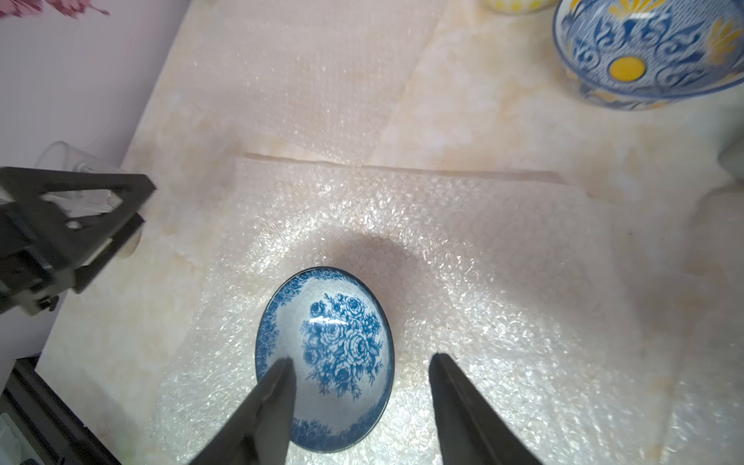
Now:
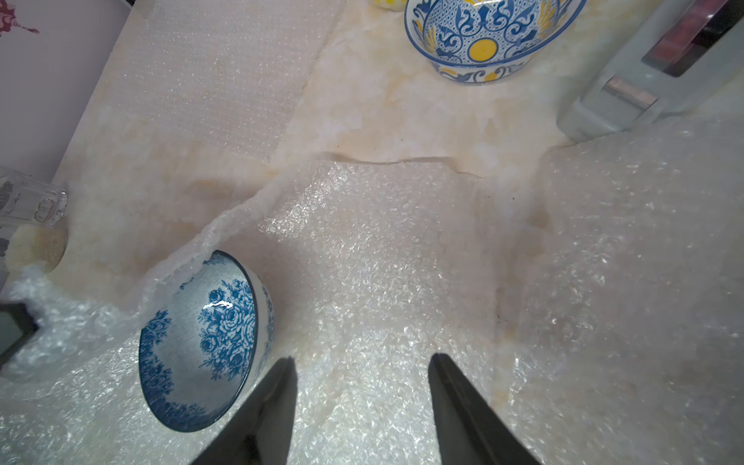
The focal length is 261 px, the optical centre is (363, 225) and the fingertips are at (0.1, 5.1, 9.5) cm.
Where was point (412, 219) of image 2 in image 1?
[537, 247]
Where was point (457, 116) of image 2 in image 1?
[589, 140]
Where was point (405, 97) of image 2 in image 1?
[524, 113]
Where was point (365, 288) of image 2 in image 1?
[484, 313]
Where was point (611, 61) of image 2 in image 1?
out of view
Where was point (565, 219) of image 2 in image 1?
[737, 271]
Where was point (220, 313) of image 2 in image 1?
[320, 325]
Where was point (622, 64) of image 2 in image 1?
out of view
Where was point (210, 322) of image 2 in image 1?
[310, 334]
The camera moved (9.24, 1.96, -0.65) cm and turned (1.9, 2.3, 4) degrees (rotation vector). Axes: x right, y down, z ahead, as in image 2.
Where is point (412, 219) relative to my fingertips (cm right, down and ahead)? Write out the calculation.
Match in image 1: (537, 247)
Lens distortion: small
With the camera's turn undone = (537, 247) rotated by (-1.9, -2.3, -4) degrees = (524, 243)
Shift in x = 524 - 412 = 112 px
Pixels from centre = 524 - 363 = 161 px
Depth = (focal length · move right - pixels from centre · move ahead) / shift = (261 · 9.24 - 161 · (-0.65)) / 112 = (2411.64 - (-104.65)) / 112 = 2516.29 / 112 = 22.5 cm
Right of the camera = (x - centre x) · depth / focal length = (412 - 363) · 22.5 / 261 = 4.2 cm
Down from the camera = (y - centre y) · depth / focal length = (219 - 225) · 22.5 / 261 = -0.5 cm
From the fingertips = (right, down, depth) - fingertips = (4.2, -0.5, 22.5) - (0.1, 5.1, 9.5) = (4.1, -5.6, 13.0) cm
Would the fingertips close on that exact spot? no
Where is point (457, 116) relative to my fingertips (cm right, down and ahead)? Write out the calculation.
Match in image 1: (589, 140)
Lens distortion: small
With the camera's turn undone = (589, 140) rotated by (-1.9, -2.3, -4) degrees = (563, 138)
Shift in x = 563 - 457 = 106 px
Pixels from centre = 563 - 363 = 200 px
Depth = (focal length · move right - pixels from centre · move ahead) / shift = (261 · 9.24 - 200 · (-0.65)) / 106 = (2411.64 - (-130)) / 106 = 2541.64 / 106 = 24.0 cm
Right of the camera ≈ 8.7 cm
Down from the camera ≈ -9.4 cm
From the fingertips = (right, down, depth) - fingertips = (8.7, -9.4, 24.0) - (0.1, 5.1, 9.5) = (8.6, -14.5, 14.5) cm
Would the fingertips close on that exact spot? no
